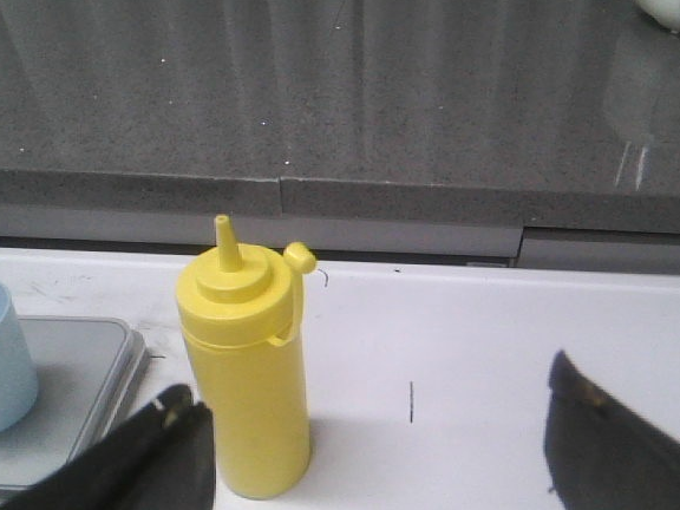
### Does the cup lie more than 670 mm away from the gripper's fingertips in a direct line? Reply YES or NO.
NO

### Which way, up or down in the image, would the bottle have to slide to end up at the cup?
down

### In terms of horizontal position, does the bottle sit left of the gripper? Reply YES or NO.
YES

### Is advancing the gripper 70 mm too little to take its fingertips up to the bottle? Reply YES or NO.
YES

